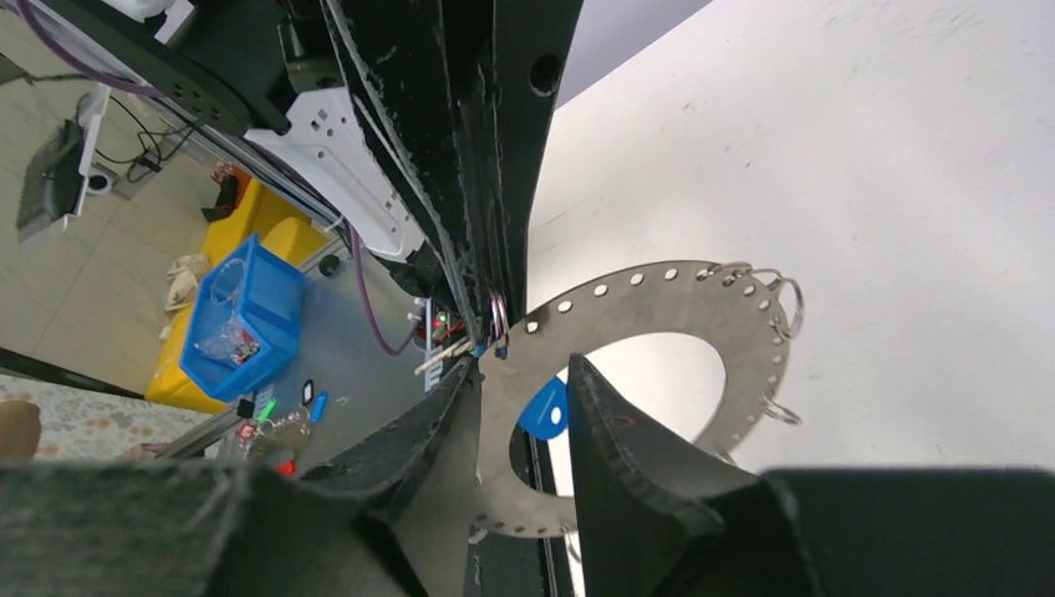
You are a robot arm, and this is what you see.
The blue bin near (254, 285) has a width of 24.3 cm.
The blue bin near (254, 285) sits 85.6 cm from the camera.
